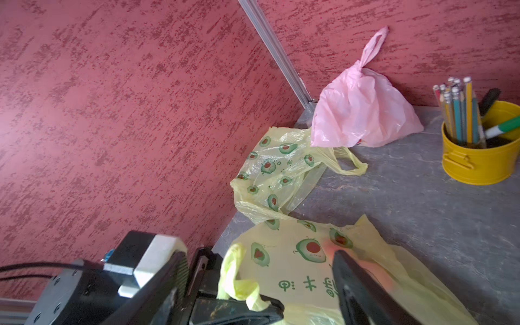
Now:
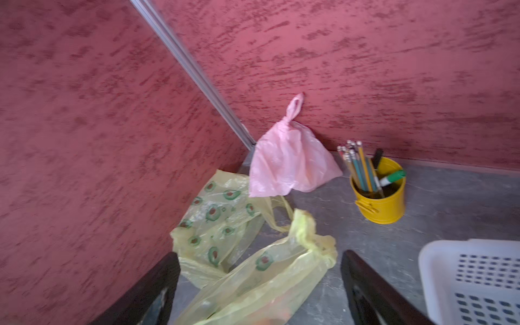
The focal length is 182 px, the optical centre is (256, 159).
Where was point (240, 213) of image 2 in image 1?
[298, 165]
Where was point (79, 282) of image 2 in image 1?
[163, 205]
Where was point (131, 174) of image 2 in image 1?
[199, 120]
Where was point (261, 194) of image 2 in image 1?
[324, 143]
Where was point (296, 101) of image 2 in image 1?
[378, 38]
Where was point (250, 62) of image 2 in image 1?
out of view
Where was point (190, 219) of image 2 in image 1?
[246, 172]
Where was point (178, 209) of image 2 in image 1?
[236, 159]
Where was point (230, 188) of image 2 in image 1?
[286, 142]
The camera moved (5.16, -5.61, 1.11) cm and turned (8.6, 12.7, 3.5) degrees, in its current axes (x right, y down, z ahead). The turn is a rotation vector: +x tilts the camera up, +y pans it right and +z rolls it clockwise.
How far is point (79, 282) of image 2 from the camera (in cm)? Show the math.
Match in image 1: (163, 205)
Lens distortion: small, but non-square pixels can throw off triangulation
Depth by eye ≈ 48.9 cm
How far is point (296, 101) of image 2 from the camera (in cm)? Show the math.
Match in image 1: (378, 38)
Lens distortion: small, but non-square pixels can throw off triangulation
Depth by eye ≈ 47.7 cm
